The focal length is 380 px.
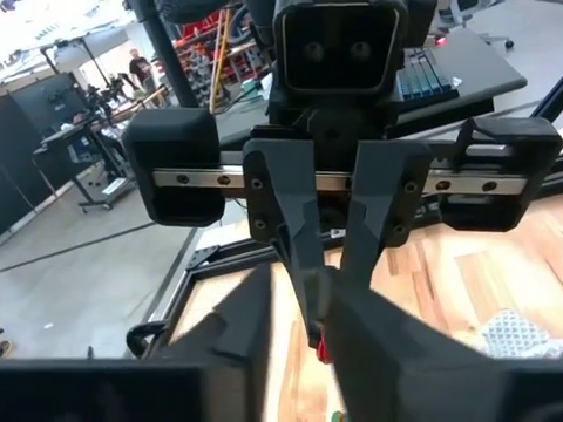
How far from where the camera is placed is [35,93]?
431.4 cm

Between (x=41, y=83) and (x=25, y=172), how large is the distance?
1091 millimetres

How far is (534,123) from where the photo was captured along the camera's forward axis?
0.17 meters

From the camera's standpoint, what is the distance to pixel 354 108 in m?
0.18

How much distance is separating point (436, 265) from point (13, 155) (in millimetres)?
5207

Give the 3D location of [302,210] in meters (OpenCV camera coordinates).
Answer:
(0.008, 0.000, 0.156)

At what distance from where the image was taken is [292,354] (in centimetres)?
49.2

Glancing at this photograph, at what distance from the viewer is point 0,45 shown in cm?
379.5

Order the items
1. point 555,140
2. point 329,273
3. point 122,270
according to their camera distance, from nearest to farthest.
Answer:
point 329,273 < point 555,140 < point 122,270

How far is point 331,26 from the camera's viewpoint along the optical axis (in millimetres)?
153

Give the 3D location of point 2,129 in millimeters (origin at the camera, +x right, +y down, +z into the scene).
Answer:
(-3276, -960, 4276)

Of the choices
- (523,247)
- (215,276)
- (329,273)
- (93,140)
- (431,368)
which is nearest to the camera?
(431,368)

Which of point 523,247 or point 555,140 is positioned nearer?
point 555,140

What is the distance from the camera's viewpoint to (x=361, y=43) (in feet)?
0.52

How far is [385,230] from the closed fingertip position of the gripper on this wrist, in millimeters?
77

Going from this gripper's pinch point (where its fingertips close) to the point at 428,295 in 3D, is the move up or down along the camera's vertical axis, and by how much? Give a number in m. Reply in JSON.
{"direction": "down", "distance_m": 0.088}

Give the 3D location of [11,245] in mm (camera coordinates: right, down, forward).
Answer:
(-3144, 402, 4226)

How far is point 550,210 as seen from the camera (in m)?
0.53

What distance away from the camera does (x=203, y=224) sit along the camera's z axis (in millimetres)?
207

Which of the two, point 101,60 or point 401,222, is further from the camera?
point 101,60

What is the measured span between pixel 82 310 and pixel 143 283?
45.1 cm

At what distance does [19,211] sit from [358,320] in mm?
5433

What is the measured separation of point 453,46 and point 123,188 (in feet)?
12.29

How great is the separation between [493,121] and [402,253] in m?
0.42

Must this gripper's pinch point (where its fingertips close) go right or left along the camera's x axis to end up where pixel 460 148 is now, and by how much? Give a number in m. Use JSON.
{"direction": "right", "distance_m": 0.077}

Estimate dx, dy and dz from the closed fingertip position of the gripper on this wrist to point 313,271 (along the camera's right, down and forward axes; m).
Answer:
(0.007, 0.002, 0.031)

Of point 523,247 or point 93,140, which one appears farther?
point 93,140
